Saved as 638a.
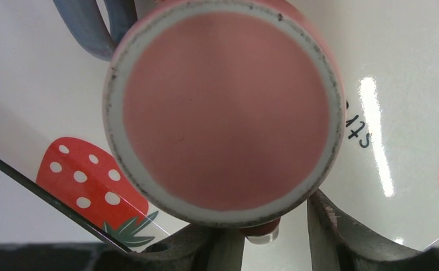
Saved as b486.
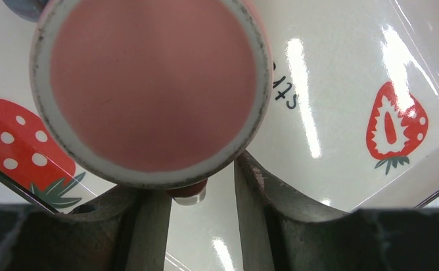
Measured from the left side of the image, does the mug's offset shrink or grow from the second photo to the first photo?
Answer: Grow.
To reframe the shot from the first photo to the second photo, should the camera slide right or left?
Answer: Right.
